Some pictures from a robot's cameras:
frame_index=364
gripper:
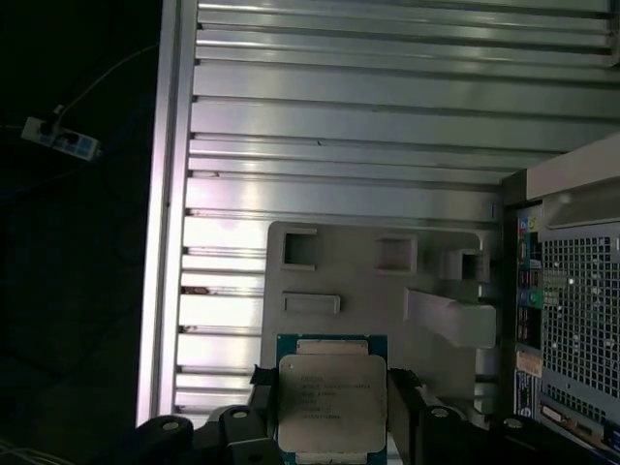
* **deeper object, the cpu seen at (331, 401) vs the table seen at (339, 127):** table
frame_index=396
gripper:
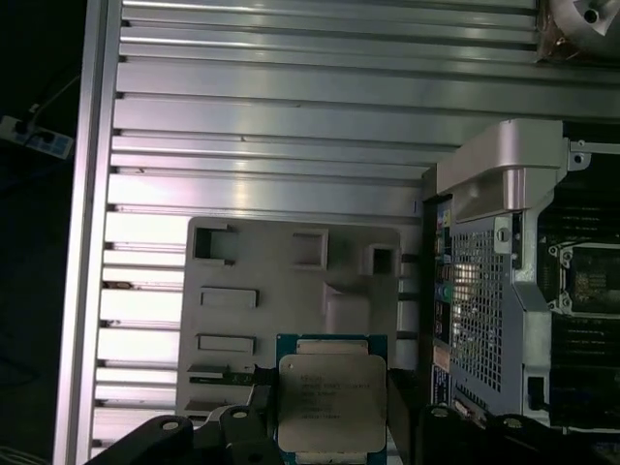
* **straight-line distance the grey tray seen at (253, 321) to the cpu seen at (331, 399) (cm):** 24.2
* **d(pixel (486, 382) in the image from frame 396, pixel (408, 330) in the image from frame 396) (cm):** 12.4
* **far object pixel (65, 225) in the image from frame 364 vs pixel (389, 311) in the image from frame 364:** pixel (65, 225) in the image from frame 364
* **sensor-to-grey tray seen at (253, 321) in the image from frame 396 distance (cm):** 38.3
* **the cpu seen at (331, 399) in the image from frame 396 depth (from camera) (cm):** 15.0
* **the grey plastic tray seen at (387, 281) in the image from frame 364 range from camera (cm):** 38.6
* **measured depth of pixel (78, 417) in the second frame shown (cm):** 38.0
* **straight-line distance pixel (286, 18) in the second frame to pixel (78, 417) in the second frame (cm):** 46.7
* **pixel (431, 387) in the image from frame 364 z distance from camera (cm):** 38.3
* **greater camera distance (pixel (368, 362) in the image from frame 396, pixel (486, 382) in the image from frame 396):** pixel (486, 382) in the image from frame 396
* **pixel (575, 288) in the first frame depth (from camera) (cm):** 30.0
